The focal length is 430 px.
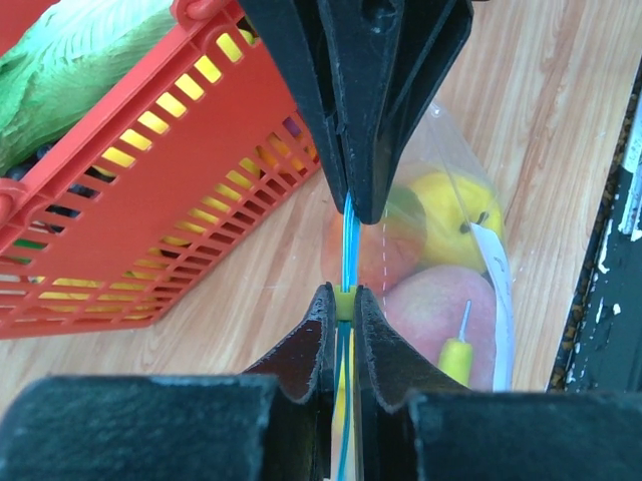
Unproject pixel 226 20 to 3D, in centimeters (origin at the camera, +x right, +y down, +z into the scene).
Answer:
(-5.0, -11.7, 23.4)

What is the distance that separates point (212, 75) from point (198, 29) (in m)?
0.055

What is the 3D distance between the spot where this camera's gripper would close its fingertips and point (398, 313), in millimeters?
56

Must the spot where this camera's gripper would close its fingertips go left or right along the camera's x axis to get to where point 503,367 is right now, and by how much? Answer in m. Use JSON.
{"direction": "right", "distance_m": 0.076}

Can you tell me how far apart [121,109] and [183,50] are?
4.6 centimetres

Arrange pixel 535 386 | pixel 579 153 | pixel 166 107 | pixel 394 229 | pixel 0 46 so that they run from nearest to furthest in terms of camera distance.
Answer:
pixel 394 229 < pixel 166 107 < pixel 535 386 < pixel 579 153 < pixel 0 46

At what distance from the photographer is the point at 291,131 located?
0.368m

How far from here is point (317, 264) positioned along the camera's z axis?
1.399 feet

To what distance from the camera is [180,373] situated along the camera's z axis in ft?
1.555

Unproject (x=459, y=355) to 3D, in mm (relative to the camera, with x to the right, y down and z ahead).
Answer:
(61, 51, 186)

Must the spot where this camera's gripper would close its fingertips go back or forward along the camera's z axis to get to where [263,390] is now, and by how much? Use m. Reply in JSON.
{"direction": "back", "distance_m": 0.115}

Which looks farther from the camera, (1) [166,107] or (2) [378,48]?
(1) [166,107]

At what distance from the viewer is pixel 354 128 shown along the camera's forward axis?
125mm

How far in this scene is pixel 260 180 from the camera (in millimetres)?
388

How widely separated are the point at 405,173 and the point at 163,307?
1.059ft

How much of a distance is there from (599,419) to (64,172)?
0.275 meters

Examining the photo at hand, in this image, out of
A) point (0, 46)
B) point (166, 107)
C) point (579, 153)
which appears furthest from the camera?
point (0, 46)

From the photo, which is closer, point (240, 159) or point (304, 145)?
point (240, 159)

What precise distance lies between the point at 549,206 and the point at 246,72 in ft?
0.878

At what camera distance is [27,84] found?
0.366m

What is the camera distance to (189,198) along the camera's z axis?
347 mm

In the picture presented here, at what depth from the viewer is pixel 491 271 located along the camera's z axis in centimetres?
20.9

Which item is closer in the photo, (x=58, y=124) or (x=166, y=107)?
(x=166, y=107)

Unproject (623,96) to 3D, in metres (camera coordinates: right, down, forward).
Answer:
(0.264, -0.126, 0.358)

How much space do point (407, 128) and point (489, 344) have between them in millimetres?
108

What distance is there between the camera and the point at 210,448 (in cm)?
3.2

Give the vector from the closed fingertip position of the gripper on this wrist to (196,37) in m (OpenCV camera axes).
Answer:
(-0.075, -0.126, 0.084)
